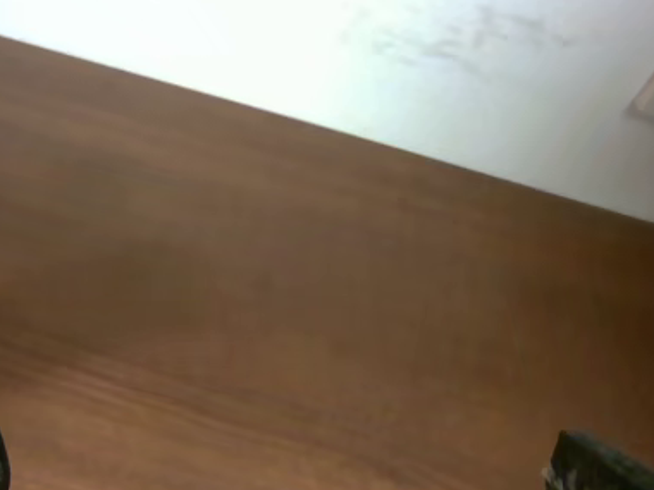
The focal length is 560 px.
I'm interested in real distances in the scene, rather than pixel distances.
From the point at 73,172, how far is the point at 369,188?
325mm

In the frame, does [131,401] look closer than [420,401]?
Yes

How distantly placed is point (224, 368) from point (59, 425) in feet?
0.433

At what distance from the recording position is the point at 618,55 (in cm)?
61.1

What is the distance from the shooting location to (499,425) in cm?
49.2

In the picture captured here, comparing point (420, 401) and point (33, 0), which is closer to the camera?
point (420, 401)

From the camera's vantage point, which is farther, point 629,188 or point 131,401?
point 629,188

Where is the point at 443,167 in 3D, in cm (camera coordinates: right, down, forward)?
(14.5, -9.7, 72.0)

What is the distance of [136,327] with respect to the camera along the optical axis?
18.08 inches

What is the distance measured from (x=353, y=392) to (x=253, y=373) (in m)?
0.086

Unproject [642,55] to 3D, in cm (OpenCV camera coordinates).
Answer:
(32.7, -19.7, 60.8)

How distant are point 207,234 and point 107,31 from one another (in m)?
0.305

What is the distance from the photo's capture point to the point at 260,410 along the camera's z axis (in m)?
0.441

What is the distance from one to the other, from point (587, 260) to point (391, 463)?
0.375 meters

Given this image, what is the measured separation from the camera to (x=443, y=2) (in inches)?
23.23

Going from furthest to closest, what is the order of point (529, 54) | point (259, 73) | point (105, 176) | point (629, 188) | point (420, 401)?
point (629, 188) > point (259, 73) > point (529, 54) > point (105, 176) > point (420, 401)

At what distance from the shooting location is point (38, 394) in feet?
1.313

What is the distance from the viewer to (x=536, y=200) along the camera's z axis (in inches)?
28.55

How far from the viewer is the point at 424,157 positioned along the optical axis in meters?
0.726

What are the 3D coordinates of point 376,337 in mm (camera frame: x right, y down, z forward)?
(44, 86, 518)

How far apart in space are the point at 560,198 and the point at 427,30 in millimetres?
287

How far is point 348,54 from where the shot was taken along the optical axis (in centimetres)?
64.3

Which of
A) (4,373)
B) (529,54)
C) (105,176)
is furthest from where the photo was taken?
(529,54)
